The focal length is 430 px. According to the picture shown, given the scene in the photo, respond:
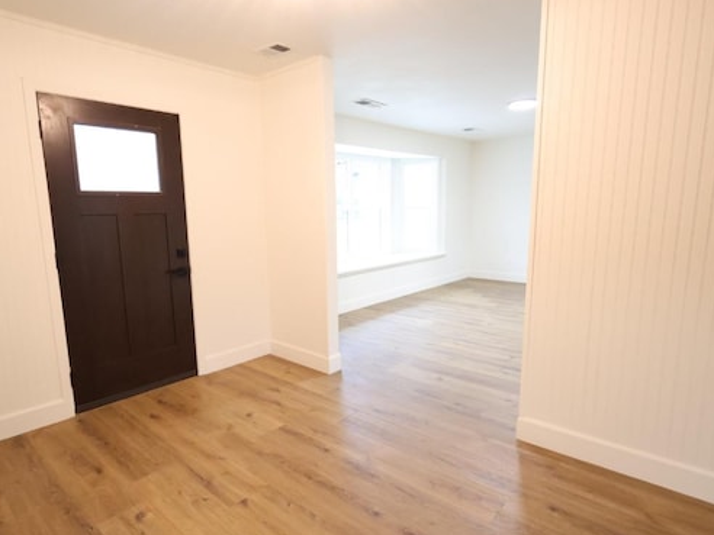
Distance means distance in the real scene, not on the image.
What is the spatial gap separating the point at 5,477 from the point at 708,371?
11.7 feet

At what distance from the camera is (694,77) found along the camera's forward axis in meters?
2.04

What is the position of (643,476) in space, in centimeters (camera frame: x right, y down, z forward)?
(144, 106, 227)

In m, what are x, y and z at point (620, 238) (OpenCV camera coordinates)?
(1.31, -0.14, 2.28)

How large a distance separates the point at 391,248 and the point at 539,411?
16.8 feet

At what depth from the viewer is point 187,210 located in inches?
134

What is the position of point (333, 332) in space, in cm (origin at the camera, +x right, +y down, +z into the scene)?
(-22, 57, 371)

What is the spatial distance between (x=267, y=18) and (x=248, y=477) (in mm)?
2682

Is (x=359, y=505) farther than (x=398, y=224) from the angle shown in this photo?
No

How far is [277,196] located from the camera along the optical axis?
3.86m

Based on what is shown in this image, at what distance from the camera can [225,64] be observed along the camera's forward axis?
3.44 meters

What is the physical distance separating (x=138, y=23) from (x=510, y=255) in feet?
22.6

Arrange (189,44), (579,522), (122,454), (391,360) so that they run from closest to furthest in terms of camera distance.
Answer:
1. (579,522)
2. (122,454)
3. (189,44)
4. (391,360)

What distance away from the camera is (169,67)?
322 centimetres

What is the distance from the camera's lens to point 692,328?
2141 mm

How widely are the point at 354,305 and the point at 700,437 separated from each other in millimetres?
4271

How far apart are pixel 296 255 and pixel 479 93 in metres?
2.57

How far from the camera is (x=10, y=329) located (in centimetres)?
254

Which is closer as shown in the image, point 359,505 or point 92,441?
point 359,505

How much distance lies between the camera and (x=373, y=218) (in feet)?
23.6

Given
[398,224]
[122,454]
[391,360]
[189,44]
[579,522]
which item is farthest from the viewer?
[398,224]

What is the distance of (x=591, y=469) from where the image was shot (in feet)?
7.77

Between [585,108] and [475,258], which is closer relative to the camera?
[585,108]
